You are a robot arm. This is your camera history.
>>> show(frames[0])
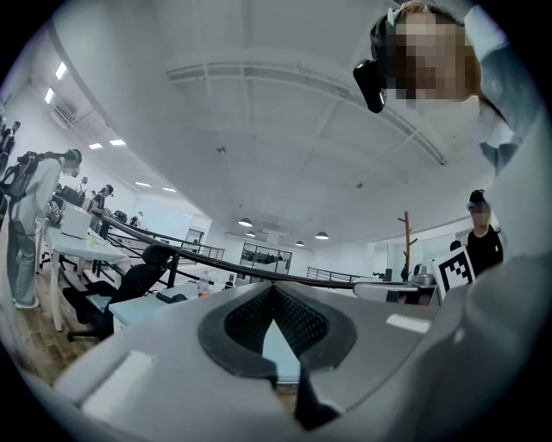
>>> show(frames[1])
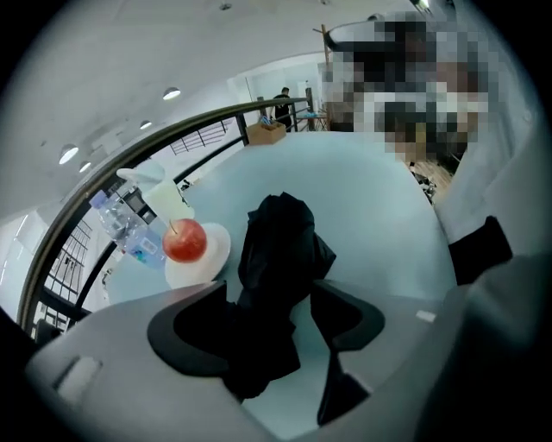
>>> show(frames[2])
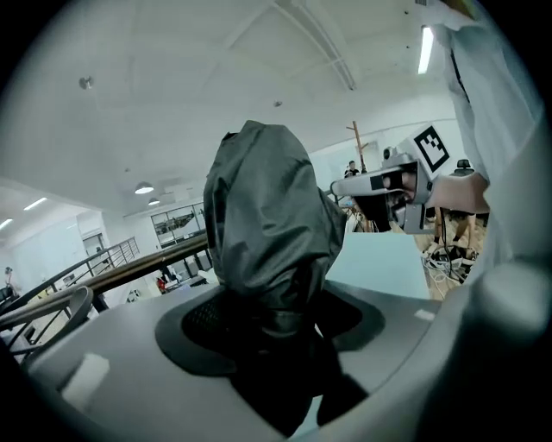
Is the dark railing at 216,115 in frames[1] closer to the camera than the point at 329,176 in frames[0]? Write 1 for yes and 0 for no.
1
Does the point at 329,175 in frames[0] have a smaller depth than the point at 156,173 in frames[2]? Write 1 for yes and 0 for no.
1
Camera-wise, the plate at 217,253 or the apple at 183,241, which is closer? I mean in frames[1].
The apple
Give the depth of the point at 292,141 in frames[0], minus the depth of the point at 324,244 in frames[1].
261 cm
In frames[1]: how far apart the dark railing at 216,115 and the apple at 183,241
82 cm
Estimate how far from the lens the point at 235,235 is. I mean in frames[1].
28 cm
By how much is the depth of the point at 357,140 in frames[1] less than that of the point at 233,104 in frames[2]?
208 cm
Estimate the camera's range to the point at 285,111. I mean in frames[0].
213 cm
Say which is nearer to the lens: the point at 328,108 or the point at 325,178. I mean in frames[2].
The point at 328,108
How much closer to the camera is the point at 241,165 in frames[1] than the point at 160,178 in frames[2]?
414 cm
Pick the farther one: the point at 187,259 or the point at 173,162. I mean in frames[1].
The point at 173,162
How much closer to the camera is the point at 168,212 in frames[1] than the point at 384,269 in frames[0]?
410 cm
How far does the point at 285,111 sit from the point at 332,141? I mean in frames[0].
121 cm
